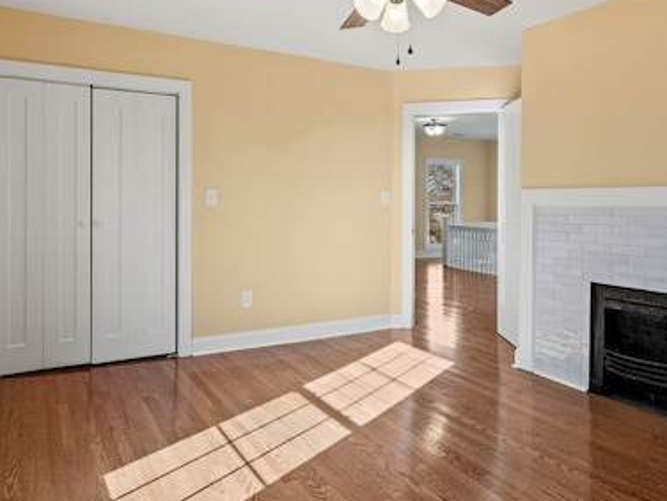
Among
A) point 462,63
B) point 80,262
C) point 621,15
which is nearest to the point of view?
point 621,15

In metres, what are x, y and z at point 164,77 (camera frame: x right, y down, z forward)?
(-1.23, -1.26, 4.01)

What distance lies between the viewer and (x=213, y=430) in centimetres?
293

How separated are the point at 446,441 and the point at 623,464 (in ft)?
2.57

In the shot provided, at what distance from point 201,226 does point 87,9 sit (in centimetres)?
165

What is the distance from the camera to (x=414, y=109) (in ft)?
16.3

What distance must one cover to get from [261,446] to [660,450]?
190 centimetres

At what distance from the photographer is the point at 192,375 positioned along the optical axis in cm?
380

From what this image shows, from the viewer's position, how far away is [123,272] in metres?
4.00

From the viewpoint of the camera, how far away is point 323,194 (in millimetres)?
4763

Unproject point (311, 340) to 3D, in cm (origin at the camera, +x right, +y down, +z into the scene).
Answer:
(-18, 73, 473)

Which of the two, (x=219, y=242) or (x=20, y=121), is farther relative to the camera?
(x=219, y=242)

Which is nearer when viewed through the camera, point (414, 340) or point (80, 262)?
point (80, 262)

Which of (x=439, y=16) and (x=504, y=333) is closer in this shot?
(x=439, y=16)

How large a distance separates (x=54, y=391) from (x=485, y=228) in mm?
7542

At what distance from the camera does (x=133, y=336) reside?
13.4 ft

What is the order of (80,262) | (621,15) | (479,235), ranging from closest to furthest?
(621,15) < (80,262) < (479,235)

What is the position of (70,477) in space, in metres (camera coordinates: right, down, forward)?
(-1.10, 0.94, 2.44)

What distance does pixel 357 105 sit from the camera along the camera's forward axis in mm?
4847

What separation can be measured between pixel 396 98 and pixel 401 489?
3.54 metres

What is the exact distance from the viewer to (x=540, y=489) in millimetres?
2360

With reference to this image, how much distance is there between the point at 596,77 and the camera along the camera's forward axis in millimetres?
3390

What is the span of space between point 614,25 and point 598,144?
0.71m
